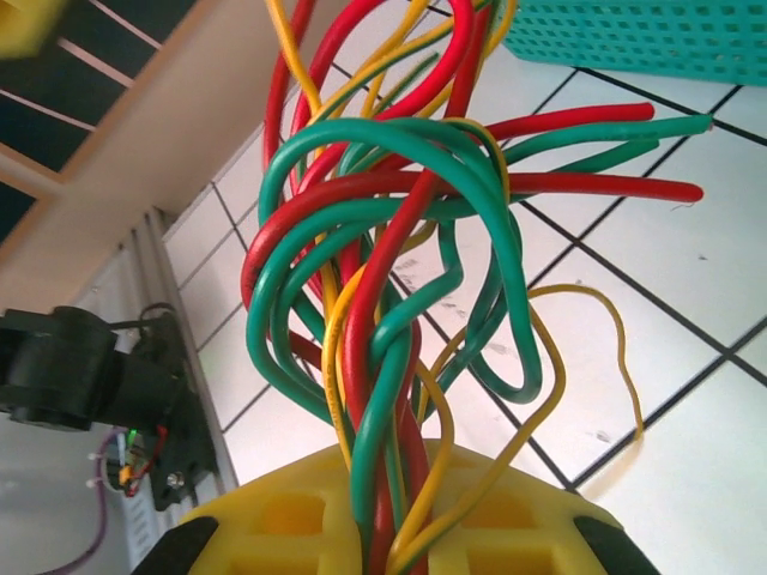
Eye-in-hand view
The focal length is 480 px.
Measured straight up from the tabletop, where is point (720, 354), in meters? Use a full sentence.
Relative to the tabletop, the height of point (720, 354) is 0.000 m.
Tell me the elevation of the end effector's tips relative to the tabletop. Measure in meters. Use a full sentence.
The tool tip's height over the tabletop is 0.185 m.
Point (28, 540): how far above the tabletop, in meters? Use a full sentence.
Point (28, 540) is 0.022 m above the tabletop.
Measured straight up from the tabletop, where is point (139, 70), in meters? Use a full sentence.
Measured up from the tabletop, point (139, 70) is at 0.112 m.
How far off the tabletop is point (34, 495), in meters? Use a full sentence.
Point (34, 495) is 0.018 m above the tabletop.
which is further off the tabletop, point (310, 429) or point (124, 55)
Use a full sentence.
The one that's higher is point (124, 55).
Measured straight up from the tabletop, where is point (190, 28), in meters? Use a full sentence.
Point (190, 28) is 0.098 m above the tabletop.
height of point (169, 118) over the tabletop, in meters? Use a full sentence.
Relative to the tabletop, the height of point (169, 118) is 0.055 m.
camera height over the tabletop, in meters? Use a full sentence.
The camera is 0.268 m above the tabletop.
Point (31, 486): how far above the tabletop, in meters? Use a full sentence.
Measured up from the tabletop, point (31, 486) is at 0.019 m.
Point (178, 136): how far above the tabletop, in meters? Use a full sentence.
Measured up from the tabletop, point (178, 136) is at 0.034 m.
